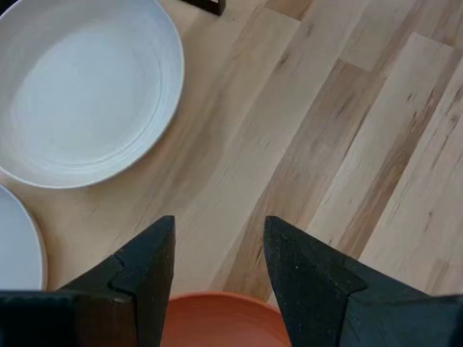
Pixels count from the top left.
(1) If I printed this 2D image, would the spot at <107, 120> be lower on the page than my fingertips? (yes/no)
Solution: No.
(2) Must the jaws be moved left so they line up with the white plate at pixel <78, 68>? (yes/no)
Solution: Yes.
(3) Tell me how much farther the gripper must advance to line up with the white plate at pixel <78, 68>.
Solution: ~0.222 m.
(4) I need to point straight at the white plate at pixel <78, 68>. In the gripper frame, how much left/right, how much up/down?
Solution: 0.124 m to the left and 0.050 m up.
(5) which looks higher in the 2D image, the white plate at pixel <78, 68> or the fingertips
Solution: The white plate at pixel <78, 68>.
